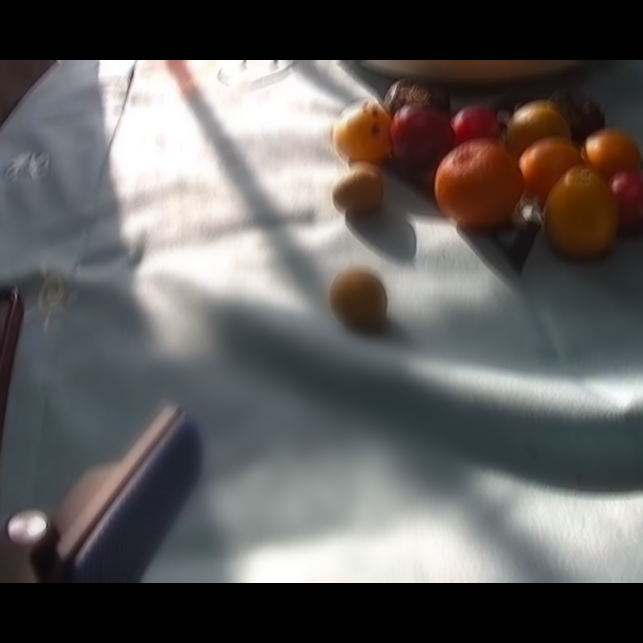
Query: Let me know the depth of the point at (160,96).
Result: about 449mm
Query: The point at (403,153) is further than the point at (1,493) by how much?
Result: about 84mm
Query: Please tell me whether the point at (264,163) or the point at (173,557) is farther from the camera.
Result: the point at (264,163)
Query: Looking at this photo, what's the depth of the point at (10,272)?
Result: about 327mm
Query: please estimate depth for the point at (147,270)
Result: about 306mm
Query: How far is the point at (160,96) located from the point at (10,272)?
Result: about 216mm
